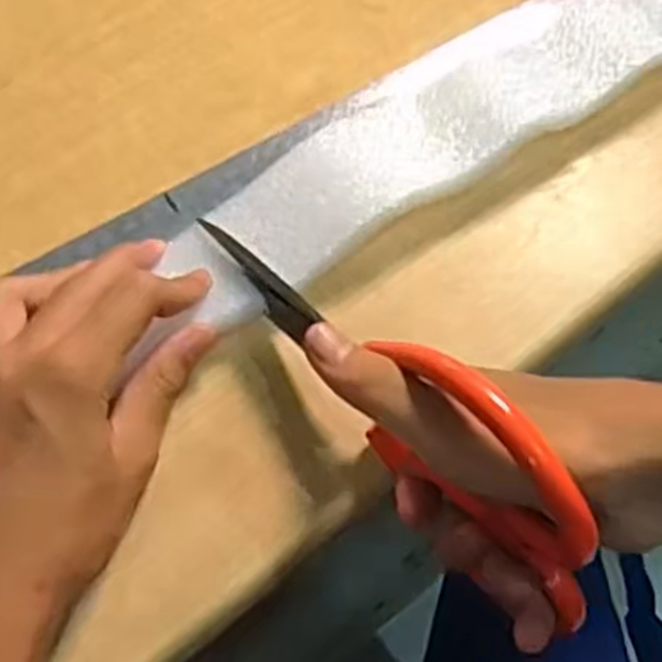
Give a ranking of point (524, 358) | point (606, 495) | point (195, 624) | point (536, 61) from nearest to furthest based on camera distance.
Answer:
point (606, 495) → point (195, 624) → point (524, 358) → point (536, 61)

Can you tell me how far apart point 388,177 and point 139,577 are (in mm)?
183

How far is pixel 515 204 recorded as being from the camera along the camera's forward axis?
423 mm

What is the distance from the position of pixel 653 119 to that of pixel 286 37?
17.9cm

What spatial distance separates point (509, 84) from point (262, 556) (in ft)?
0.742

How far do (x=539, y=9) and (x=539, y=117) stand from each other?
8.0cm

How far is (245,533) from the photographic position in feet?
1.178

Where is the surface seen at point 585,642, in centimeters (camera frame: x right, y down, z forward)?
(16.1, 19.7, 59.7)

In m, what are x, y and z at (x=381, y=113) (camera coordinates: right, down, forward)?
(0.023, -0.094, 0.415)

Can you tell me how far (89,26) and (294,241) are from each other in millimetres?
174

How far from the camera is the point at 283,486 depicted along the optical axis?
36.6 centimetres

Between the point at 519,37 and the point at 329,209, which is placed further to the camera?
the point at 519,37

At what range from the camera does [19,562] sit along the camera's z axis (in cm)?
31.4

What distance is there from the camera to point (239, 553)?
1.166 ft

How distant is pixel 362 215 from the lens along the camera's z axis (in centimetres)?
38.8

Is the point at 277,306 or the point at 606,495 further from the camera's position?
the point at 277,306

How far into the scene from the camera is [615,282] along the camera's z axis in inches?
15.78

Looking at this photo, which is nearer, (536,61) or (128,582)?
(128,582)

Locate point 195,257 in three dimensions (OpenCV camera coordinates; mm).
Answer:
(-54, -30, 398)

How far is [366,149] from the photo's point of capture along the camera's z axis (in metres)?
0.404

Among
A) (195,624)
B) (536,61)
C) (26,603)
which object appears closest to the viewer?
(26,603)

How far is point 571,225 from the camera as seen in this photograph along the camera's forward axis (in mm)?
416
